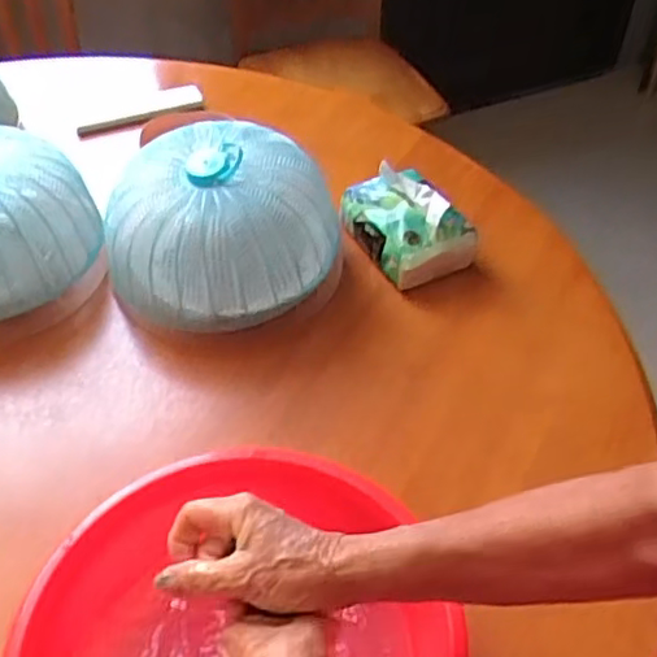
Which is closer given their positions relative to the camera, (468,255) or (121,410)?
(121,410)

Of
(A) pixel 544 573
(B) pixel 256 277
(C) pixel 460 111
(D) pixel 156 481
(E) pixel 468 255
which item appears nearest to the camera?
(A) pixel 544 573

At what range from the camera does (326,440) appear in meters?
0.727

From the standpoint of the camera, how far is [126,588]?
0.549 meters

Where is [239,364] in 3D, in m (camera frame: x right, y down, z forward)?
(-0.085, 0.034, 0.756)

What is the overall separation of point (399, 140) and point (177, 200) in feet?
1.283

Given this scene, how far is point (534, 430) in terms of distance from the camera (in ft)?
2.441

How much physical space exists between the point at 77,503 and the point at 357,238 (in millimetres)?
401

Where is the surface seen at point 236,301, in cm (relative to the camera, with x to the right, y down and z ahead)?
(-8.9, -2.6, 77.0)

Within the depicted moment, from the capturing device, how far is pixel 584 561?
41.7 centimetres

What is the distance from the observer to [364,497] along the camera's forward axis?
0.582 meters

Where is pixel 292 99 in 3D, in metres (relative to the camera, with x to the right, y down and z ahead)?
(-0.051, -0.330, 1.123)

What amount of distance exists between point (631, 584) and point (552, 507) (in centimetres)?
5.8

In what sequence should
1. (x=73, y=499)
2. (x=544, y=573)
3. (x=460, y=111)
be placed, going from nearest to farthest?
(x=544, y=573), (x=73, y=499), (x=460, y=111)

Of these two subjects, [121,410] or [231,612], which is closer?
[231,612]

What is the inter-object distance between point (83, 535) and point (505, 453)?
1.265ft

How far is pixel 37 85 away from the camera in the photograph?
115.4 cm

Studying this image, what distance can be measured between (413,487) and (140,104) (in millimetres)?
684

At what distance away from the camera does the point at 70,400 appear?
2.426 ft

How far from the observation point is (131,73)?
1.157 m

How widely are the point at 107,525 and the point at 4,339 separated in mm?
325

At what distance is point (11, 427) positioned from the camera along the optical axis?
2.348 feet

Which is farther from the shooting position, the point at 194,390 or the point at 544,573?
the point at 194,390
